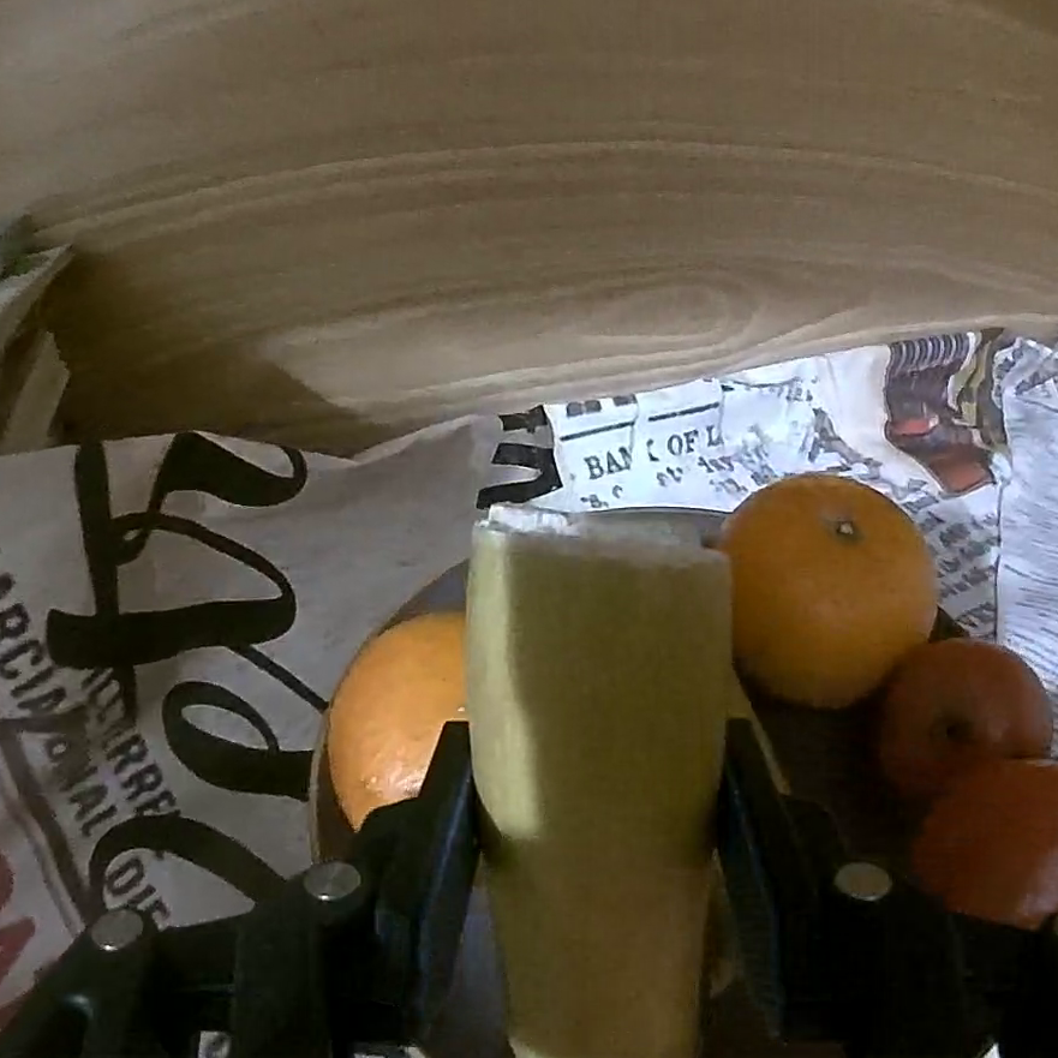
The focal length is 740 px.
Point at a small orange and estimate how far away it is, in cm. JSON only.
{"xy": [836, 595], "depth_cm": 17.5}
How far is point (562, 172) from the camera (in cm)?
22.2
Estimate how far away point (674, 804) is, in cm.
9.3
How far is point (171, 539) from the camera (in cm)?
16.1
